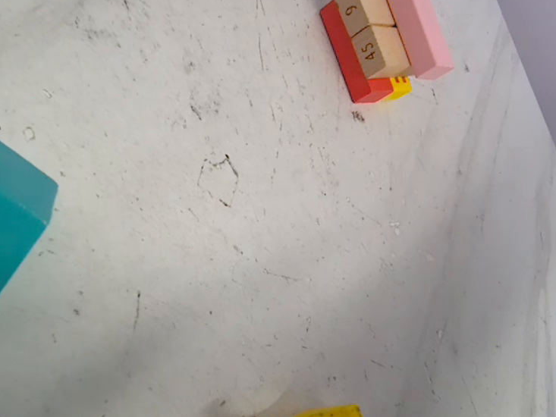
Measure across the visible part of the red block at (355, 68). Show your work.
True size ≈ 5.9 cm
Endpoints: (323, 21), (378, 101)
Apparent size = √((378 - 323)² + (101 - 21)²) = 97 px
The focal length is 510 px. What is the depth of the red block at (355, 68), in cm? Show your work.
Depth = focal length × true size / apparent size = 510 × 5.9 / 97 = 31.0 cm
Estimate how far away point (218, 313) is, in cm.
20.7
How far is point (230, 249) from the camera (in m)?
0.221
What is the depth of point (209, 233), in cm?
21.6
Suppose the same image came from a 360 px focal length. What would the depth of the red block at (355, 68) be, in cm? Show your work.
Depth = focal length × true size / apparent size = 360 × 5.9 / 97 = 21.9 cm
